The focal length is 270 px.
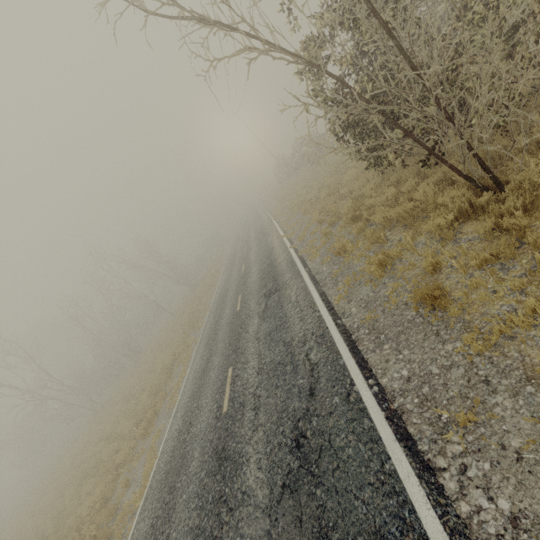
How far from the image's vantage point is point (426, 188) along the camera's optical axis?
21.7 ft

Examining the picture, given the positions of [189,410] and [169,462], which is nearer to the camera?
[169,462]

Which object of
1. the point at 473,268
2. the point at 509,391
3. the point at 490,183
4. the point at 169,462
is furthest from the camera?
the point at 169,462

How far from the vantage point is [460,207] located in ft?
17.9

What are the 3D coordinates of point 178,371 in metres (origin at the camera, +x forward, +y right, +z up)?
(14.61, -4.95, -5.50)

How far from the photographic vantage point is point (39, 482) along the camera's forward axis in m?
24.7

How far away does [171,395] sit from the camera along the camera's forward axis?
1266 centimetres

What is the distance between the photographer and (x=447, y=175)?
24.2ft

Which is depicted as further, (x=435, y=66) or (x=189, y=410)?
(x=189, y=410)

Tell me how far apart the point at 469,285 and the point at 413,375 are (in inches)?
65.6

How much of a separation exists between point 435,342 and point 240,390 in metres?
5.03

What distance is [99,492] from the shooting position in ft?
32.9

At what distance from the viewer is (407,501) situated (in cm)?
291

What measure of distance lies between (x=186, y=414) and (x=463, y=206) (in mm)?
9732

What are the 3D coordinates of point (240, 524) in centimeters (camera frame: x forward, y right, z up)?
(425, -46, -400)

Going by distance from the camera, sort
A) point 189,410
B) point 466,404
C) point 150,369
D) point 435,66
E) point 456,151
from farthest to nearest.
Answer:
point 150,369 > point 189,410 > point 456,151 > point 435,66 > point 466,404

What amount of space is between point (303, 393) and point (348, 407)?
1.16 meters

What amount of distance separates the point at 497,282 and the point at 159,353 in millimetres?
21853

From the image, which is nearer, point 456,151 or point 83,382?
point 456,151

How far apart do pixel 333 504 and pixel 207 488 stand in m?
3.27

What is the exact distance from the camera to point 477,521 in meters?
2.52

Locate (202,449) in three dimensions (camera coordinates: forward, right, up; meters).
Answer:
(6.65, -1.65, -4.42)
